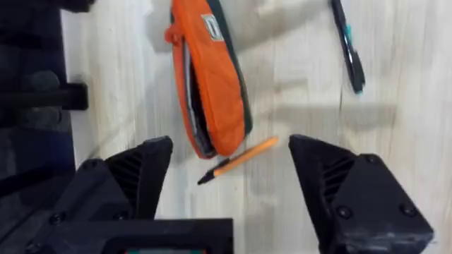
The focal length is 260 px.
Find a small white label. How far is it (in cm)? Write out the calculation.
Position in the image: (210, 23)
Edges: (207, 14), (218, 40)
Apparent size = √((218 − 207)² + (40 − 14)²) = 28 px
True size ≈ 3.7 cm
Distance from the camera = focal length × true size ÷ apparent size = 260 × 3.7 ÷ 28 = 34.4 cm
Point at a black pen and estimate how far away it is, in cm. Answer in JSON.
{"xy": [355, 70], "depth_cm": 33.3}
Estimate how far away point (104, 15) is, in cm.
42.0
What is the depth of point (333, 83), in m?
0.349
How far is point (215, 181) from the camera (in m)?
0.410
